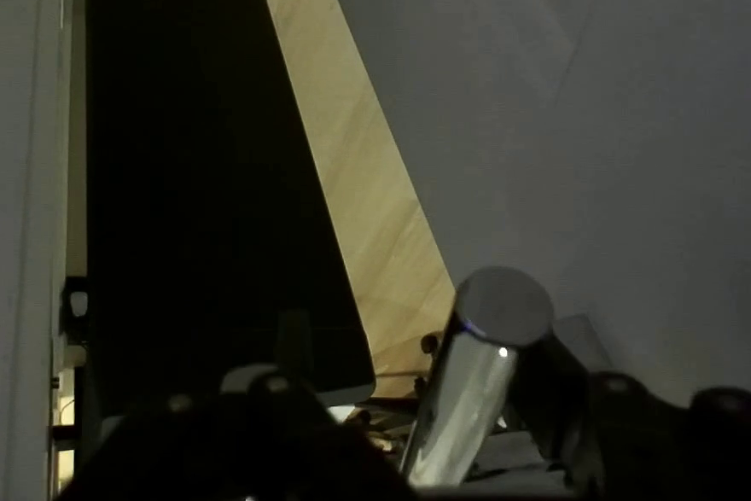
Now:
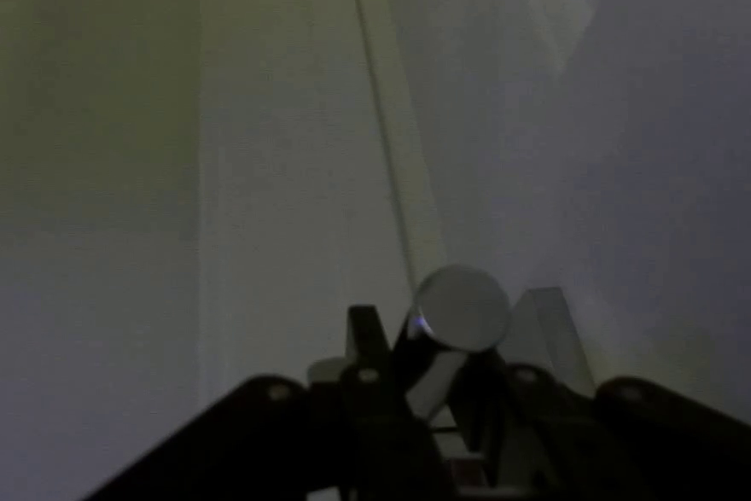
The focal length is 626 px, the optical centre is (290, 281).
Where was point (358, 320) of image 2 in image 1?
on the gripper
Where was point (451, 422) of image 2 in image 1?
on the gripper
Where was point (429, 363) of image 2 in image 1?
on the gripper
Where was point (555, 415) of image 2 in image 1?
on the gripper
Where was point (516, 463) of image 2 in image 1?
on the gripper
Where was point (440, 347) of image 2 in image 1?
on the gripper
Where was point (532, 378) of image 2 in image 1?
on the gripper
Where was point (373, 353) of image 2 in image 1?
on the gripper
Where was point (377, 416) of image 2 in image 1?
on the gripper
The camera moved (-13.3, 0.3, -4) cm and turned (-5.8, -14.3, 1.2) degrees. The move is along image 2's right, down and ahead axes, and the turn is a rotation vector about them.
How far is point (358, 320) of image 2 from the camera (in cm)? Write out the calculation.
Same point in image 1: it moves with the camera, so can't triangulate
Estimated depth ≈ 16.0 cm
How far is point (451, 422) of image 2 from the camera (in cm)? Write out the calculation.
Same point in image 1: it moves with the camera, so can't triangulate
Estimated depth ≈ 14.9 cm
